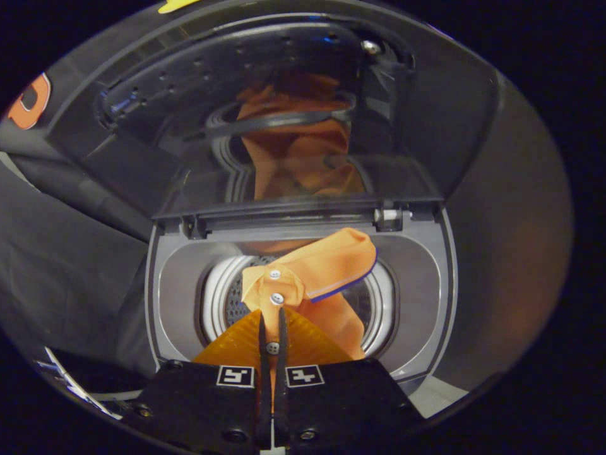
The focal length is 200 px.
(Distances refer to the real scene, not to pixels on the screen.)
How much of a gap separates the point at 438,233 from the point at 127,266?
1300mm

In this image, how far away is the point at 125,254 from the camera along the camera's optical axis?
0.76m

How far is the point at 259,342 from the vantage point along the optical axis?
0.09m

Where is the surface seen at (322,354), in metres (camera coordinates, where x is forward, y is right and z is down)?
(0.085, 0.013, 0.074)

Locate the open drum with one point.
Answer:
[219,297]

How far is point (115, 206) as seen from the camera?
1.935 ft

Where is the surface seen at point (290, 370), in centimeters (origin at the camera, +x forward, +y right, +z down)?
(6.6, -0.3, 7.0)

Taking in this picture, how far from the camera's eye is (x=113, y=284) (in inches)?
27.67

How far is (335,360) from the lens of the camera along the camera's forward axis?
0.08 metres

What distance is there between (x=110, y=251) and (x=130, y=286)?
0.33 metres

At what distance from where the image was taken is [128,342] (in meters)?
0.59

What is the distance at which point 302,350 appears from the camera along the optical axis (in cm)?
8.8

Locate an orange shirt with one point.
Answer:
(317,272)

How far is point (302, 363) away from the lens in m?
0.08

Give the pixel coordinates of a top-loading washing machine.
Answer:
(437, 278)
